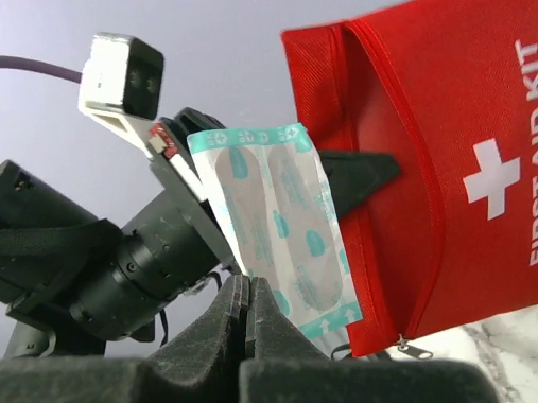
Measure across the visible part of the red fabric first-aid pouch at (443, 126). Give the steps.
Physical span ≈ 16.1 cm
Opposite edges: (414, 0), (488, 315)
Span in pixels = √((488 - 414)² + (315 - 0)²) = 324 px
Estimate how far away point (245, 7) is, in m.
0.515
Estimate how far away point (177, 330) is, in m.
0.698
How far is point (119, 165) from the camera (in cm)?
55.7
